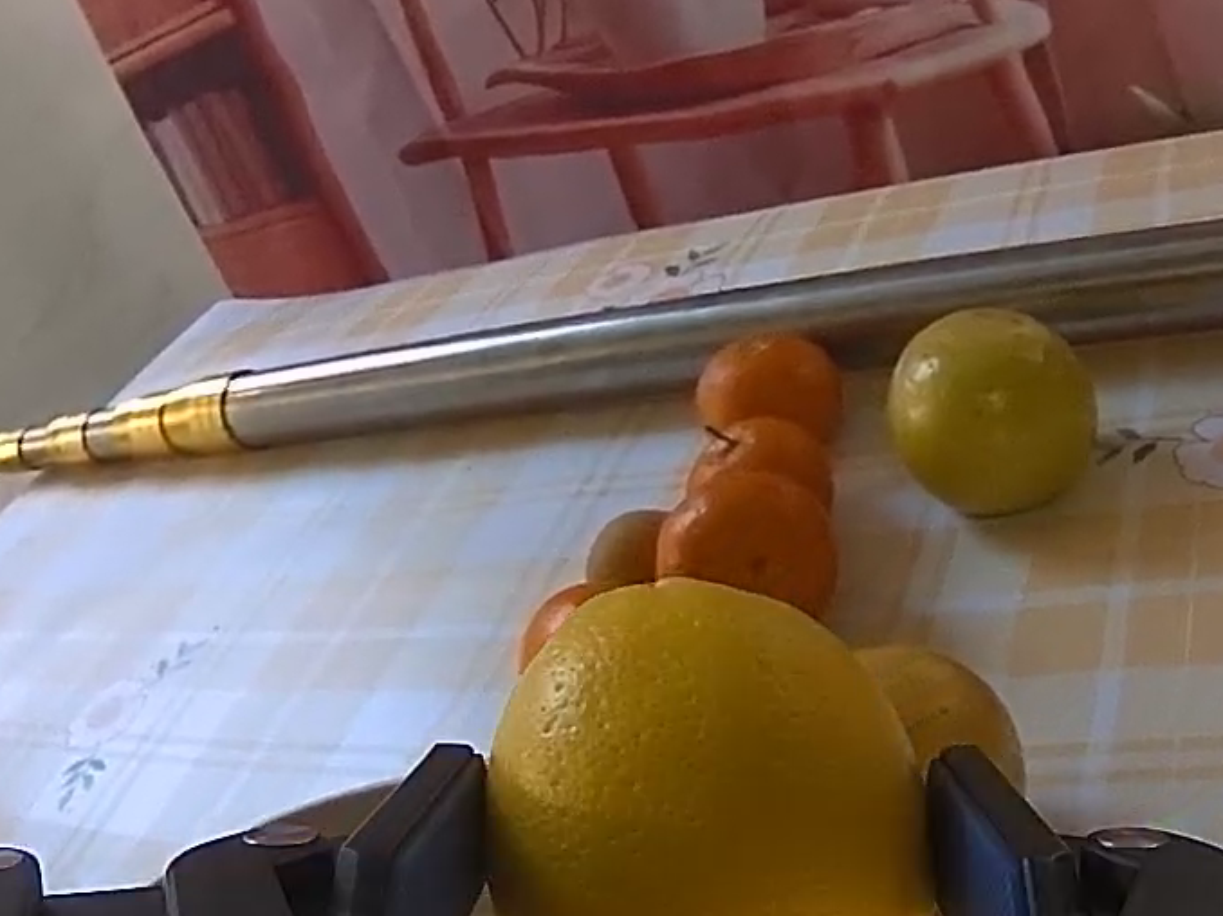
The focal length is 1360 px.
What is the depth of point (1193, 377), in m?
0.32
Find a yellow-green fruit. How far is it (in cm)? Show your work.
Position in the image: (996, 415)
Opposite edges: (888, 412), (1095, 412)
Size in pixels = 1095 - 888 = 207 px
Actual size: about 4.6 cm
Distance = focal length * actual size / size in pixels = 1360 * 4.6 / 207 = 30.2 cm
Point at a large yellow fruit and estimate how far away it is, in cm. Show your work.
Position in the image: (704, 790)
Opposite edges: (490, 854), (923, 813)
Size in pixels = sqrt((923 - 490)^2 + (854 - 813)^2) = 435 px
Actual size: about 4.2 cm
Distance = focal length * actual size / size in pixels = 1360 * 4.2 / 435 = 13.1 cm
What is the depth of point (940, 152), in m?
0.79
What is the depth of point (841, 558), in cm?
31.3
